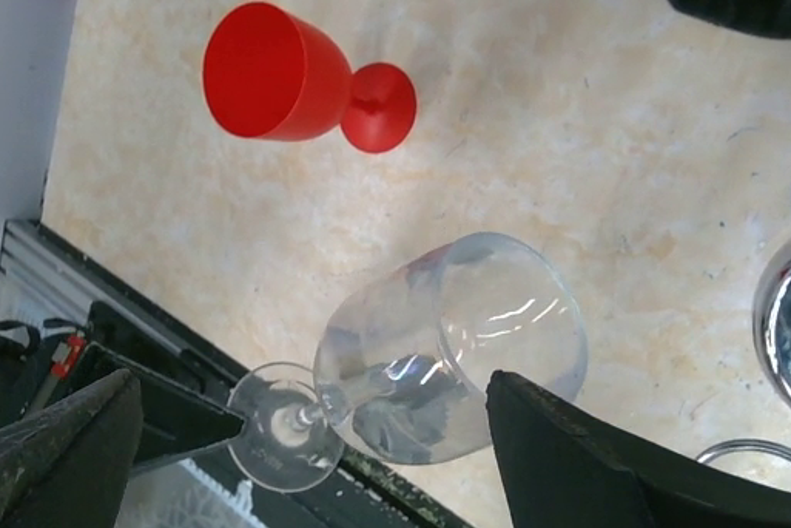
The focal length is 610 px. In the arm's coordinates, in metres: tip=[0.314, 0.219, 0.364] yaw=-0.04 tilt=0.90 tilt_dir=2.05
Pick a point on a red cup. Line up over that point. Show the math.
Red cup: pixel (279, 84)
Spot straight below the gripper: (573, 276)
Error right in the picture ≈ -0.147 m
Error up in the picture ≈ 0.121 m
Picture right, in the arm's axes = (cos(yaw), sin(yaw)) = (cos(-0.04), sin(-0.04)) = (0.999, -0.040)
Picture up, in the arm's axes = (-sin(yaw), cos(yaw)) = (0.040, 0.999)
Move = error right · picture right + error up · picture up = -0.147 · (0.999, -0.040) + 0.121 · (0.040, 0.999) = (-0.142, 0.127) m
New position = tip + move = (0.314, 0.219) + (-0.142, 0.127) = (0.172, 0.346) m
Length of the move = √((-0.142)² + 0.127²) = 0.191 m
Lined up to begin with (within 0.02 m)? 0.191 ≥ 0.02, so no
